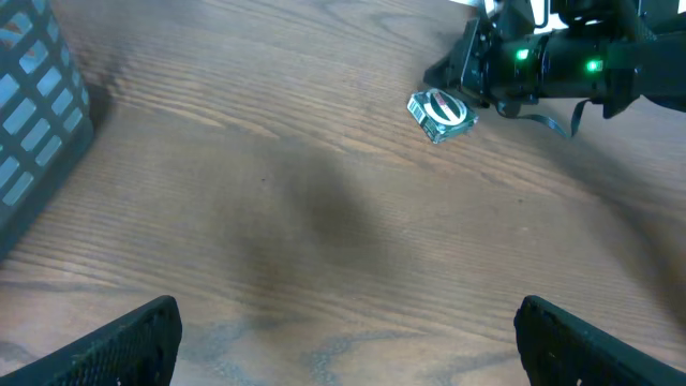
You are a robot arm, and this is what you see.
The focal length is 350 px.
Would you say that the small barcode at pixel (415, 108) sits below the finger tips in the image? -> No.
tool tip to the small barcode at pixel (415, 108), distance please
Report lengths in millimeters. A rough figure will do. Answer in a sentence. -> That's about 372 millimetres.
